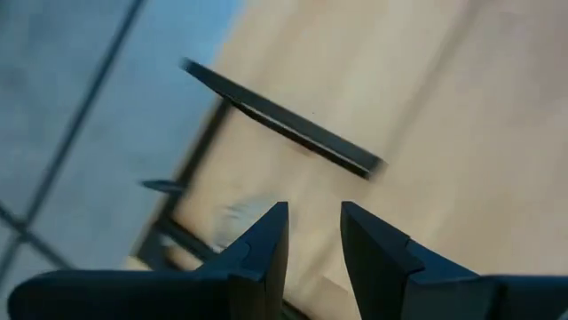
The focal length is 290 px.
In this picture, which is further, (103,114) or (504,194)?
(103,114)

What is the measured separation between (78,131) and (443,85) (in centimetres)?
182.0

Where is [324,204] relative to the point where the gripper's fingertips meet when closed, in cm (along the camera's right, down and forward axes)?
(4.3, 4.0, 29.5)

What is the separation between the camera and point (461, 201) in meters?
0.363

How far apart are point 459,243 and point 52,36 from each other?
7.381ft

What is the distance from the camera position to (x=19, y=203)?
1642 millimetres

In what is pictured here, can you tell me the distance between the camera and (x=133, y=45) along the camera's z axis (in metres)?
1.540

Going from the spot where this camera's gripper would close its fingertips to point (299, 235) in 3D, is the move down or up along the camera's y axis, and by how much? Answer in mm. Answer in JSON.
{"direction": "down", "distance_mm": 84}

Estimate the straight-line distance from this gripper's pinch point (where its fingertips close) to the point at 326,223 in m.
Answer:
0.303

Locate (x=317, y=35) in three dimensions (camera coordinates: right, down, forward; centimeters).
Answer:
(4.6, -19.0, 42.7)

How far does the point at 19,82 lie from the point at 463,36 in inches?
90.49

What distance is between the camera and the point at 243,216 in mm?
431

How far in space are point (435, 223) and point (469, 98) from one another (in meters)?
0.169

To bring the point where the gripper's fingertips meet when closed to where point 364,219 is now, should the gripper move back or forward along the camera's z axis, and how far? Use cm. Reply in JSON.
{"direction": "back", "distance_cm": 2.1}

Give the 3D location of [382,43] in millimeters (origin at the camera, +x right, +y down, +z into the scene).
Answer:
(136, -169, 403)

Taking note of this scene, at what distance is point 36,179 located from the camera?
5.330 feet

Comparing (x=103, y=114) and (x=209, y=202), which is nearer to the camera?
(x=209, y=202)

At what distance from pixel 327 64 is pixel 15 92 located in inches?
84.72

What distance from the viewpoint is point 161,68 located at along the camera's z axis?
148.3cm

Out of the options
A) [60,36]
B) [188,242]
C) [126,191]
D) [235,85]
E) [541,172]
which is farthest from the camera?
[60,36]

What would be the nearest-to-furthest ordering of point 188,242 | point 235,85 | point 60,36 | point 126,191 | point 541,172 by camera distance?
1. point 235,85
2. point 541,172
3. point 188,242
4. point 126,191
5. point 60,36

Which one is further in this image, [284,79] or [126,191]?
[126,191]

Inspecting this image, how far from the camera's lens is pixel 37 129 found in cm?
165.3

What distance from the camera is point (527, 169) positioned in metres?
0.349

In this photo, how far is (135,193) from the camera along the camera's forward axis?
146.1 centimetres

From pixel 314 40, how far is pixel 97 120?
61.50 inches

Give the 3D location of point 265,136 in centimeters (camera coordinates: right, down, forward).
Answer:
(-3.1, -4.0, 43.3)
